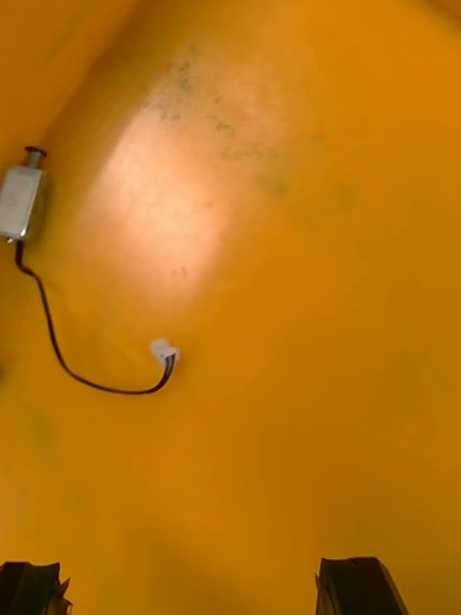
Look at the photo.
Seen from the camera, pixel x=79, y=420 lies at a depth of 171 mm.
Seen from the camera, pixel x=248, y=289 lies at a depth of 170 mm.
Seen from the camera, pixel x=205, y=68 lies at a depth of 171 mm.
Seen from the camera, pixel x=445, y=337 lies at a depth of 168 mm.
